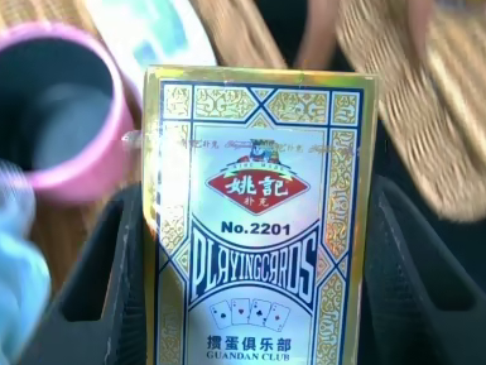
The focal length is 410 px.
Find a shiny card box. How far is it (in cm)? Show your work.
Position in the image: (258, 138)
Endpoints: (147, 238), (364, 248)
Span in the image = √((364 − 147)² + (248 − 238)²) = 217 px
Physical span ≈ 5.4 cm
Depth = focal length × physical span ÷ span in the image = 410 × 5.4 ÷ 217 = 10.2 cm
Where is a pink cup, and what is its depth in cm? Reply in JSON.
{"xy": [37, 94], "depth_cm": 25.8}
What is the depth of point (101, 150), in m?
0.21
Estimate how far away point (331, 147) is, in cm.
9.7
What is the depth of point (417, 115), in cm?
23.8
